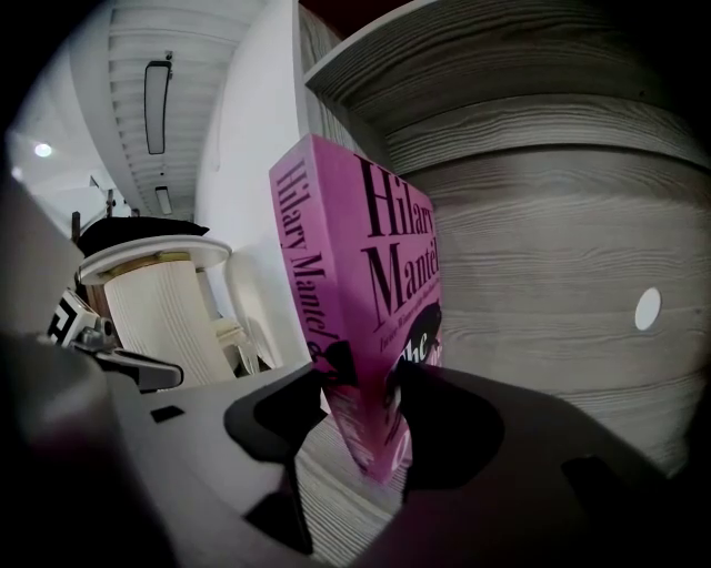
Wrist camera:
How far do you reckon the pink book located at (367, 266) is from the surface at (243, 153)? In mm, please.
approx. 720 millimeters

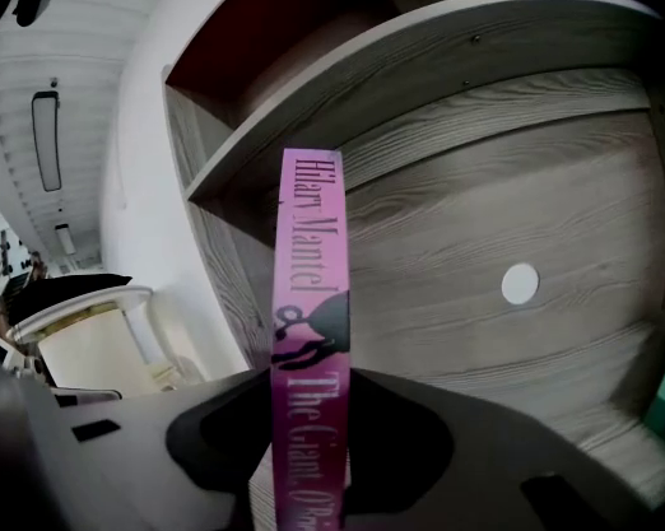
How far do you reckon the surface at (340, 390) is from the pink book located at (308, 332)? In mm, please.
approx. 29 millimeters

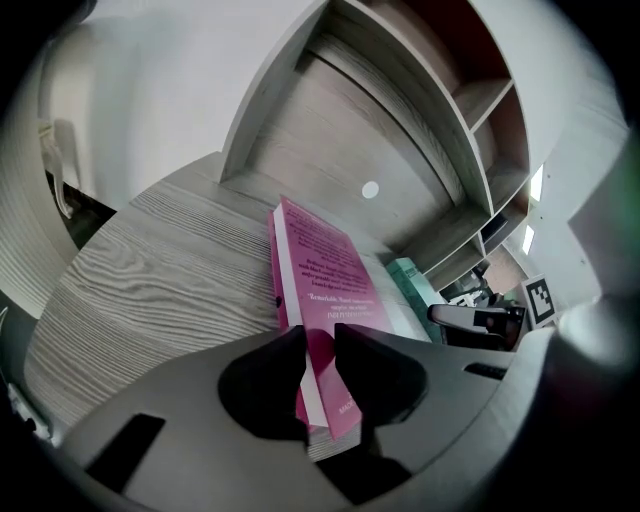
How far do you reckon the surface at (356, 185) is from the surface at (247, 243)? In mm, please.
approx. 313 millimeters

